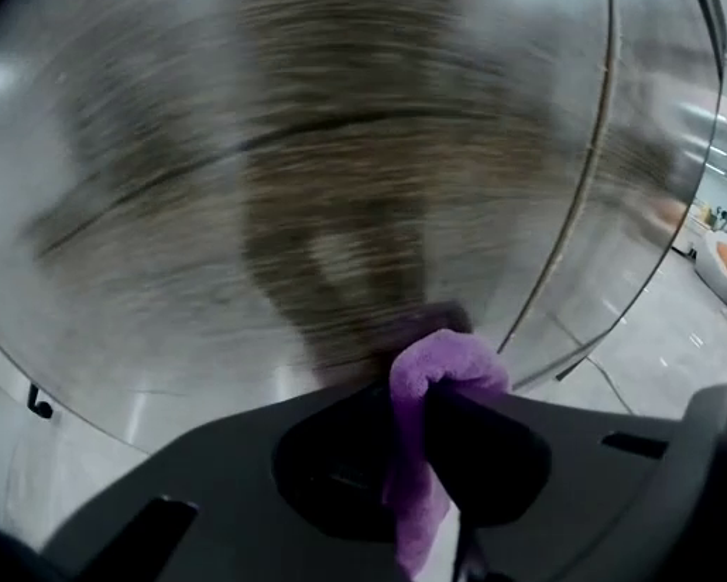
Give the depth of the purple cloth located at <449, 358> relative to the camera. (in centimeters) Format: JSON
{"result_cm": 9.3}
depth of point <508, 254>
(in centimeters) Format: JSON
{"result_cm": 8.1}
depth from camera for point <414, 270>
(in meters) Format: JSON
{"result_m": 0.078}
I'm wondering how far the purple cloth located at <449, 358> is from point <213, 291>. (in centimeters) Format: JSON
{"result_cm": 10.2}
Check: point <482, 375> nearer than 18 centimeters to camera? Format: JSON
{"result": true}
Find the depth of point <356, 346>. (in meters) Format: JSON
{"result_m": 0.100}
